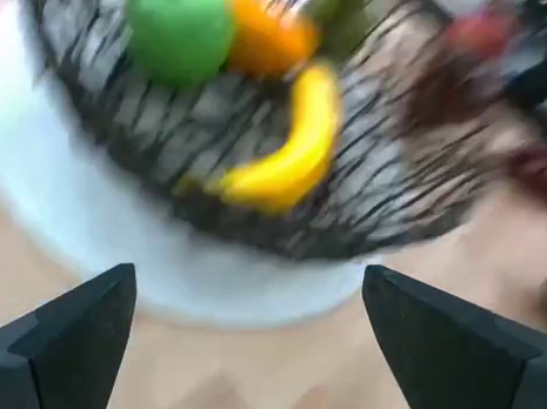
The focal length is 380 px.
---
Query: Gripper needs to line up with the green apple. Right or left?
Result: left
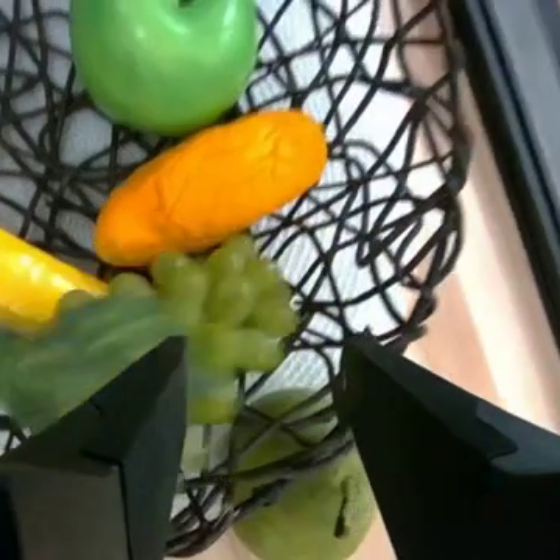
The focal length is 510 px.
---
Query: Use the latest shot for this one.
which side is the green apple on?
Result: left
